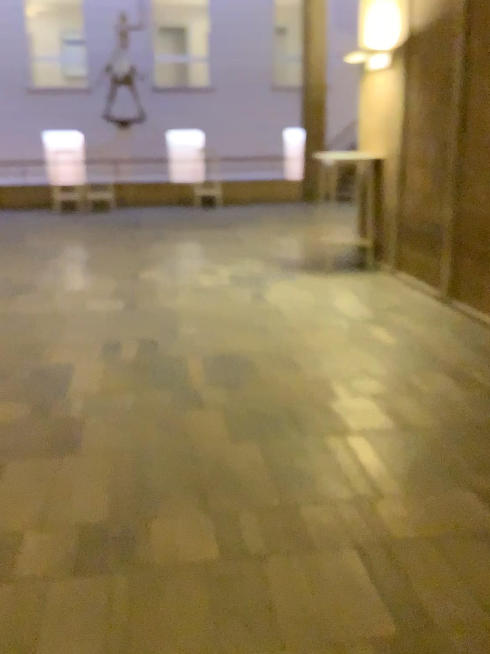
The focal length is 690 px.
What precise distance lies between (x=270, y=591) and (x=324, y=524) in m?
0.44

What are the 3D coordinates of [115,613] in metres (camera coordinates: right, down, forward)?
(-0.39, 0.86, 2.08)

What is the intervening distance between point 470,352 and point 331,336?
37.0 inches

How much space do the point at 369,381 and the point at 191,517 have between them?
1.73 m

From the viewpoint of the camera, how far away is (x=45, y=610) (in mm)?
2099

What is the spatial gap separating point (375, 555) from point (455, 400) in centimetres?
156

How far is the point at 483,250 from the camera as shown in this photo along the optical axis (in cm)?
495

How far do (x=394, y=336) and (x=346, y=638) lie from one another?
309cm

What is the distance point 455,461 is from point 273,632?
136 centimetres

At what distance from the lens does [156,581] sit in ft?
7.29

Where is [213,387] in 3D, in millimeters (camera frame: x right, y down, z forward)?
(-178, 346, 3937)

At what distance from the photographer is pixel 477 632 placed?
1.98 m

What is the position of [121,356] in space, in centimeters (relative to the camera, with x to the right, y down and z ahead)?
(-80, 19, 449)

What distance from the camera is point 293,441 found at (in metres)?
3.24

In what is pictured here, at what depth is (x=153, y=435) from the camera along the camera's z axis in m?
3.33

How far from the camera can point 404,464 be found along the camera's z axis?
9.84 feet

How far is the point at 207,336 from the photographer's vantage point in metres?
4.86

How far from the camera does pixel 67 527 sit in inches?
100
